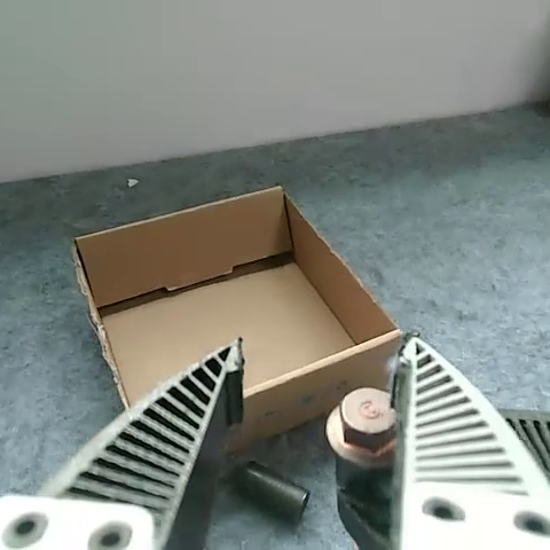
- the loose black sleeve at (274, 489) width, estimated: 2 cm
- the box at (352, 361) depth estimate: 28 cm
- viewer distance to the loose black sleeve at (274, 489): 26 cm
